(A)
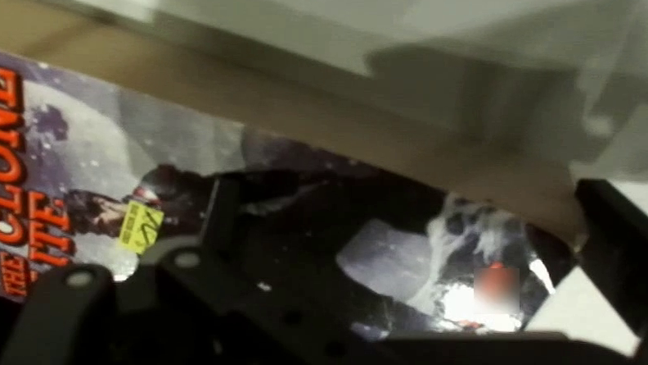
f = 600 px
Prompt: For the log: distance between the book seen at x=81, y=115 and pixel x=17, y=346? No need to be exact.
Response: About 0.07 meters.

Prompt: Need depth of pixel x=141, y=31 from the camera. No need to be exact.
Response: Maybe 0.17 meters.

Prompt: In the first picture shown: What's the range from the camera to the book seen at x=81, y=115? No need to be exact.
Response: 0.15 meters, roughly.

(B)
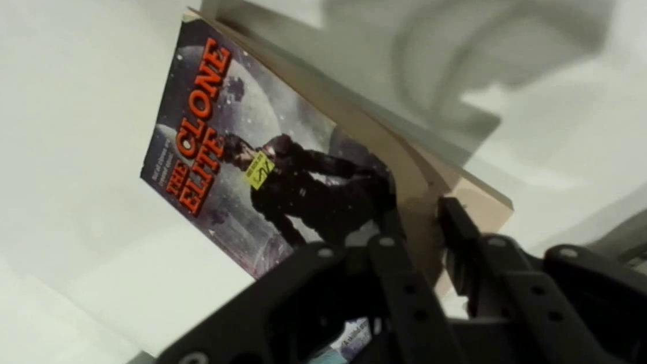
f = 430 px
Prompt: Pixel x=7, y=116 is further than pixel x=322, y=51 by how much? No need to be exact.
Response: Roughly 0.04 meters farther from the camera.

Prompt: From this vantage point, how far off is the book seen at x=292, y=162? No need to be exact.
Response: It's 0.18 meters away.

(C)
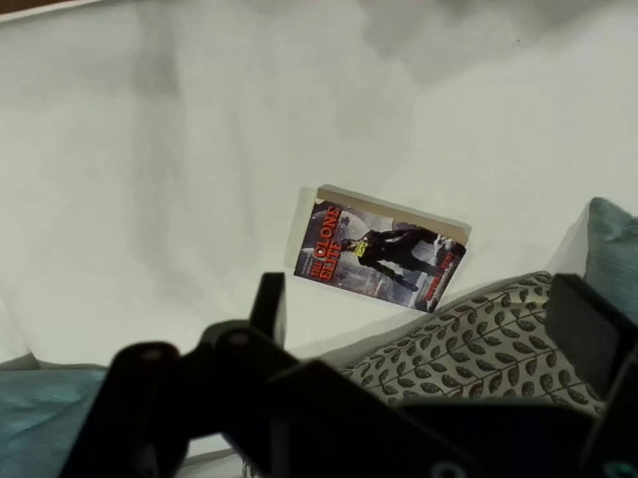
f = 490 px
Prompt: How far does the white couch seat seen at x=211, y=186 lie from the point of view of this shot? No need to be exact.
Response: Close to 0.55 meters.

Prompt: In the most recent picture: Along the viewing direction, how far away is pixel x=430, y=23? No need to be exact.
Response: Approximately 0.46 meters.

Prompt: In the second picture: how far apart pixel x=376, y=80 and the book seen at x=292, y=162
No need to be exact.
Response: About 0.08 meters, straight-line.

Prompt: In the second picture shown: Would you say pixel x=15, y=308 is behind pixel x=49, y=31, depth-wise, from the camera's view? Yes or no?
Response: Yes.

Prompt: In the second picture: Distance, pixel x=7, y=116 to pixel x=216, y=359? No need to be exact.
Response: It's about 0.26 meters.

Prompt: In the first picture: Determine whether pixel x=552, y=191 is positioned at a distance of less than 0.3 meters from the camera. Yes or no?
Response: Yes.

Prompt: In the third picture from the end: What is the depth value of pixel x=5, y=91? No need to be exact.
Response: 0.15 meters or so.

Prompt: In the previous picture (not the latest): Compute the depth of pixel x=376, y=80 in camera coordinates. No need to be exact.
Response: Depth: 0.23 meters.

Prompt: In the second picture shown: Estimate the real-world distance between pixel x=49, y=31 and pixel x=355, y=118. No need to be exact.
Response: Close to 0.18 meters.

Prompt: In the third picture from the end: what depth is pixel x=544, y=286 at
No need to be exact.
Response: It's 0.16 meters away.

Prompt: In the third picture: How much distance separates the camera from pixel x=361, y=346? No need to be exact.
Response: I'd say 0.62 meters.

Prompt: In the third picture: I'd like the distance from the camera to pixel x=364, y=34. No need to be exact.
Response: It's roughly 0.47 meters from the lens.

